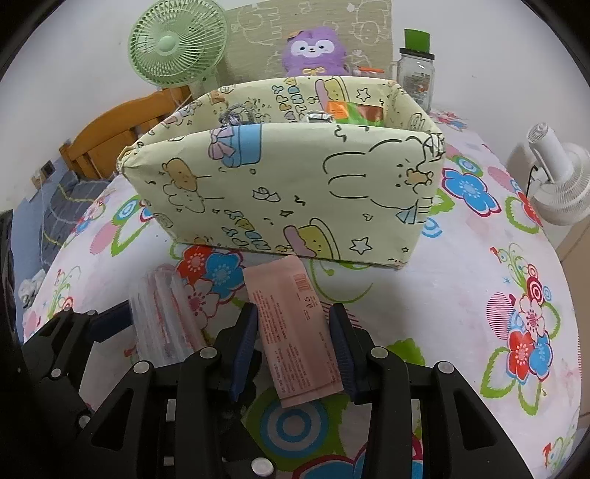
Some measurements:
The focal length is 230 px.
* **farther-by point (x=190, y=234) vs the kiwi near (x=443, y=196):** no kiwi in view
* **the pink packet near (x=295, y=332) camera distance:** 12 centimetres
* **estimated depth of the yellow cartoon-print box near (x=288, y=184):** 11 centimetres
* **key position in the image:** no key in this image
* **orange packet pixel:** (x=337, y=111)
